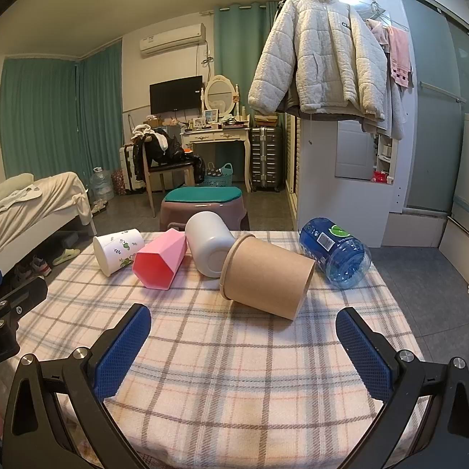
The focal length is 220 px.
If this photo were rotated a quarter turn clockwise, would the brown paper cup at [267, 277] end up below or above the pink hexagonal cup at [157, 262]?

below

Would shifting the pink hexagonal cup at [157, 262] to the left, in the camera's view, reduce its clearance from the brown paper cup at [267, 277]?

no

